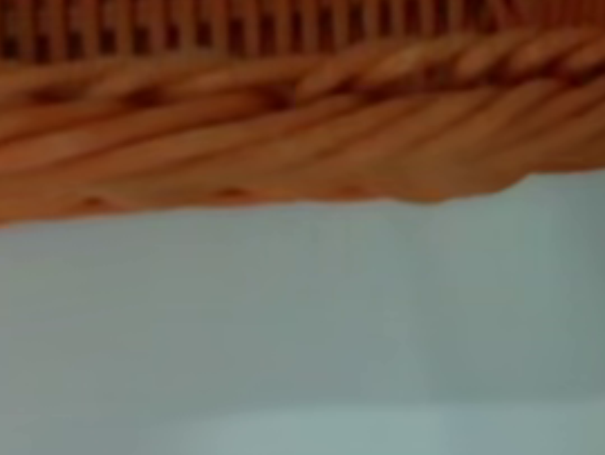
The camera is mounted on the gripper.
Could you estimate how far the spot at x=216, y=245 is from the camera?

9.3 in.

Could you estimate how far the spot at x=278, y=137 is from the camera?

5.6 in.

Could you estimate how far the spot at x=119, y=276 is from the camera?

9.2 in.

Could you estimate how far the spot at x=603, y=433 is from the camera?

8.7 in.

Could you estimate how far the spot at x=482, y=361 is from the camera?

8.9 in.

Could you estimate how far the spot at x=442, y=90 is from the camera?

5.7 in.

